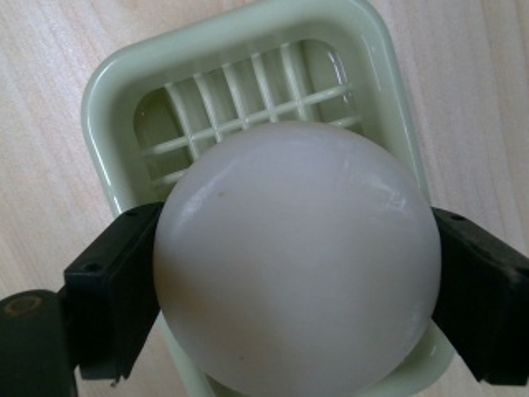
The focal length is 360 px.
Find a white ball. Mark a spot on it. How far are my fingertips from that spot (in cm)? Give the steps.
Where the fingertips would meet: pixel (280, 219), depth ≈ 11.2 cm
White ball: pixel (298, 243), depth ≈ 7.1 cm
Ahead = object depth - fingertip depth = 7.1 - 11.2 = -4.1 cm
Right of the fingertips ≈ 0.0 cm
Down from the fingertips ≈ 0.3 cm
Distance = sqrt(ahead^2 + right^2 + down^2) = sqrt((-4.1)^2 + 0.0^2 + 0.3^2) = 4.1 cm
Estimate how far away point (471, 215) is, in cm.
13.3
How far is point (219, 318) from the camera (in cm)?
7.6
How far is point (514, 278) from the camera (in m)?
0.063
